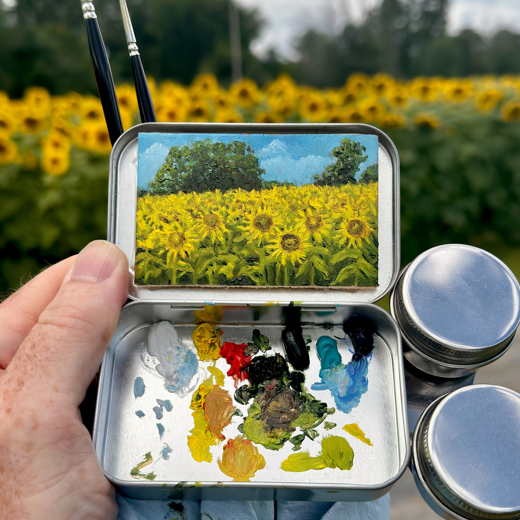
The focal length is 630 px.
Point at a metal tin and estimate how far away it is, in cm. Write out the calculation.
Position in the image: (239, 328)
Opposite edges: (215, 123), (270, 497)
Size in the image = sqrt((270 - 215)**2 + (497 - 123)**2) = 378 px
Actual size ~ 11.8 cm
Distance from the camera = focal length * actual size / size in the image = 630 * 11.8 / 378 = 19.7 cm
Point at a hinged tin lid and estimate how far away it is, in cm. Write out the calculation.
Position in the image: (256, 213)
Opposite edges: (110, 206), (397, 219)
Size in the image = sqrt((397 - 110)**2 + (219 - 206)**2) = 287 px
Actual size ~ 9.3 cm
Distance from the camera = focal length * actual size / size in the image = 630 * 9.3 / 287 = 20.4 cm
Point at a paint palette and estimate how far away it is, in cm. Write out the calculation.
Position in the image: (233, 319)
Opposite edges: (249, 498), (259, 126)
Size in the image = sqrt((259 - 249)**2 + (498 - 126)**2) = 372 px
Actual size ~ 11.9 cm
Distance from the camera = focal length * actual size / size in the image = 630 * 11.9 / 372 = 20.2 cm
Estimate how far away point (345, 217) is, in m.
0.205
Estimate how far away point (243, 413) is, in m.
0.193
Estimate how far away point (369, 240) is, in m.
0.203
